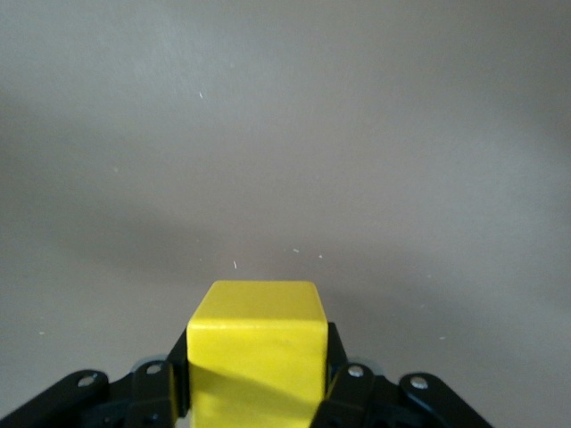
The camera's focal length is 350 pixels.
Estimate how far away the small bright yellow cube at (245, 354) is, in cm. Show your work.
Actual span ≈ 4.9 cm
Edge pixels: (188, 354), (326, 354)
Span in the image = 326 - 188 = 138 px
Depth = focal length · actual span / span in the image = 350 · 4.9 / 138 = 12.4 cm
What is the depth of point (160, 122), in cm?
28.3
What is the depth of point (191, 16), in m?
0.270
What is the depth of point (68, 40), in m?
0.276
